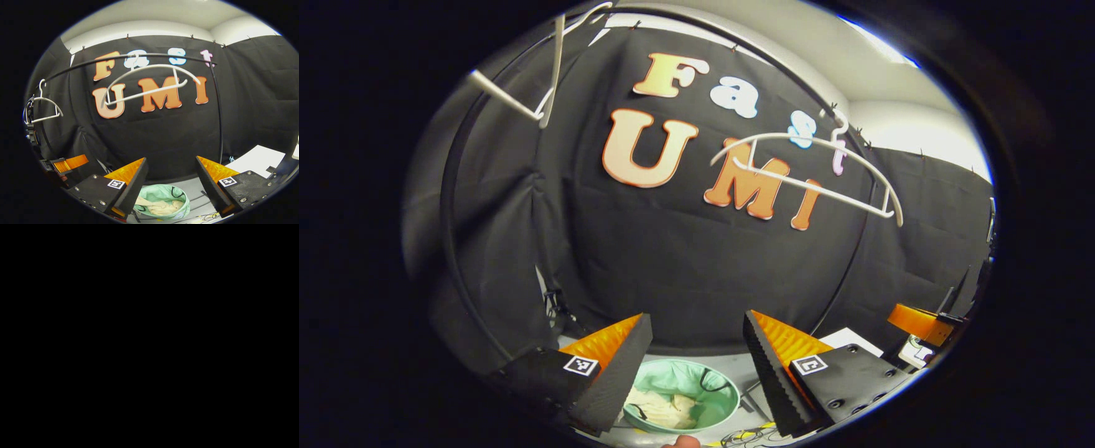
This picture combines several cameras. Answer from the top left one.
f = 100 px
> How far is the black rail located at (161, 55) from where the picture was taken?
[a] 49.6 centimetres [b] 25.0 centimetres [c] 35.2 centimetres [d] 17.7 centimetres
c
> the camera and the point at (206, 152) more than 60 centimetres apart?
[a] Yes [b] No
a
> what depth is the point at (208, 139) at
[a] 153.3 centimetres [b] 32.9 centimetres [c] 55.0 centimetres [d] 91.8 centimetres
d
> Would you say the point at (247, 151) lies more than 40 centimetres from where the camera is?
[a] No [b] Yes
b
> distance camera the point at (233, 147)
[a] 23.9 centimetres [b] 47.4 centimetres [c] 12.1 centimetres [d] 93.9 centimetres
d
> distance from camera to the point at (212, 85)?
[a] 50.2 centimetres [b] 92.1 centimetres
b
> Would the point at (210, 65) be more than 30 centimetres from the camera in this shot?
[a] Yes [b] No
a
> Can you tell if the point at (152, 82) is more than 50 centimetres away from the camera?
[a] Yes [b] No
a
